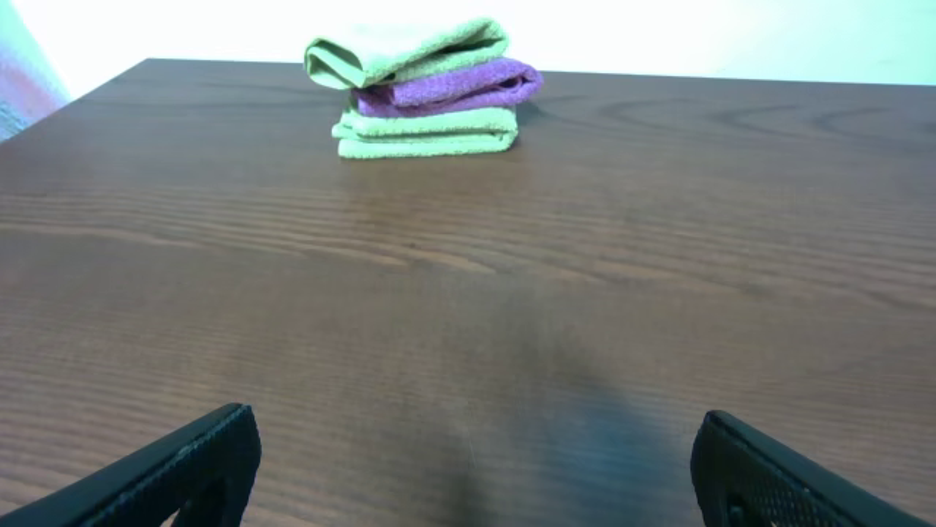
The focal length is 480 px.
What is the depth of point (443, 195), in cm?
39.0
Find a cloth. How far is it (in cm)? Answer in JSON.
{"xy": [366, 56], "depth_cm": 35.1}
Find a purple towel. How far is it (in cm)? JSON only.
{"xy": [499, 82], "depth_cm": 42.2}
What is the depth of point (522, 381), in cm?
26.4
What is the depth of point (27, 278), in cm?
33.3
